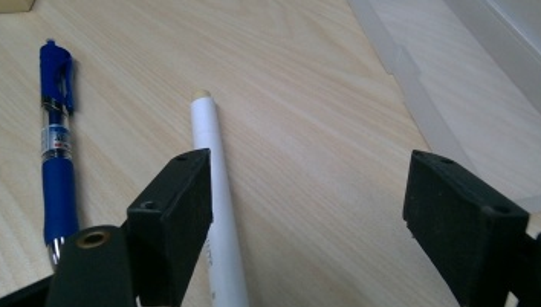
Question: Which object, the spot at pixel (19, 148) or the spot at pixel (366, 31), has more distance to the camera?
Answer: The spot at pixel (366, 31)

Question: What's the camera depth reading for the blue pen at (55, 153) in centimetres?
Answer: 14.7 cm

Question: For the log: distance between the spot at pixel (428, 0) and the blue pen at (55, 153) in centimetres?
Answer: 25.0 cm

